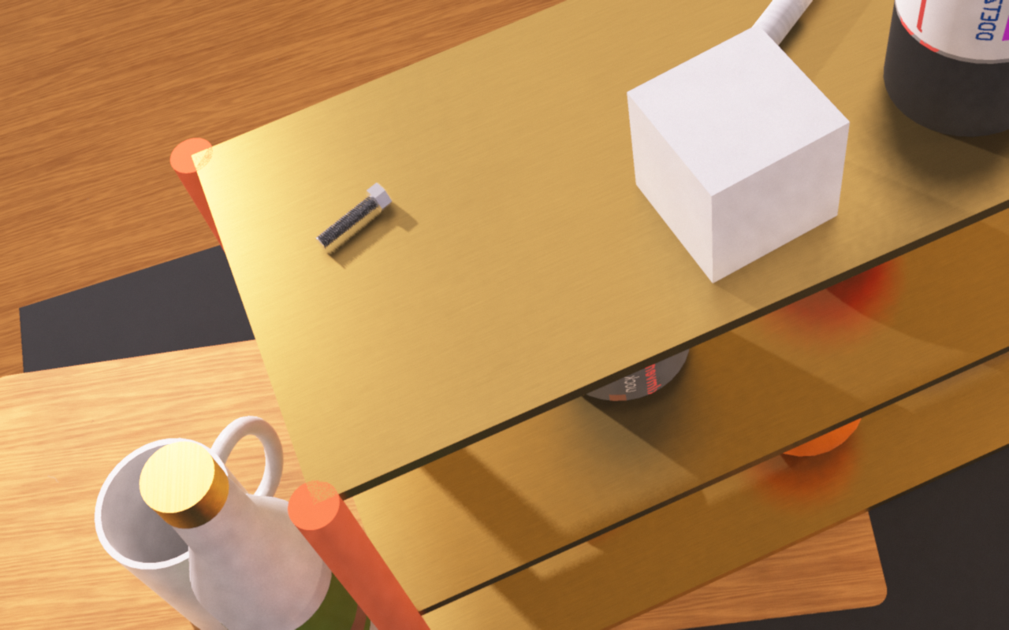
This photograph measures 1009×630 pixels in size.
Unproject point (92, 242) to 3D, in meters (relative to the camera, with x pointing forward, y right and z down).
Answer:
(2.012, -0.663, -0.116)

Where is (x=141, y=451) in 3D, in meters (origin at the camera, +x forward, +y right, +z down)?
(0.630, -0.183, 0.069)

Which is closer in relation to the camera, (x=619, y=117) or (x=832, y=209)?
(x=832, y=209)

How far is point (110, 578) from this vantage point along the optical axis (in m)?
0.721

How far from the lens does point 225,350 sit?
790mm

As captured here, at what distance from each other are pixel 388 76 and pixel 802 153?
19.0cm

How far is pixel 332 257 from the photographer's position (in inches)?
18.88

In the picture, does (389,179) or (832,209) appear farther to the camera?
(389,179)

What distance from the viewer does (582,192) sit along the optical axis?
478 millimetres

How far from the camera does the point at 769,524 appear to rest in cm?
67.2

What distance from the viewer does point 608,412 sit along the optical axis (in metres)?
0.574

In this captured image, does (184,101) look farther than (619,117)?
Yes

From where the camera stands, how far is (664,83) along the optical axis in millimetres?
430

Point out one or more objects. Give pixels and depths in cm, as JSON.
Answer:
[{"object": "block", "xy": [737, 151], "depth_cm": 41.1}]

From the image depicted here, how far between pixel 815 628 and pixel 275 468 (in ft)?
0.994

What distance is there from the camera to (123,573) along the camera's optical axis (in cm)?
72.1

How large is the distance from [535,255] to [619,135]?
0.063m

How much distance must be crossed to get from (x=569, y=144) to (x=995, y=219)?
0.769ft
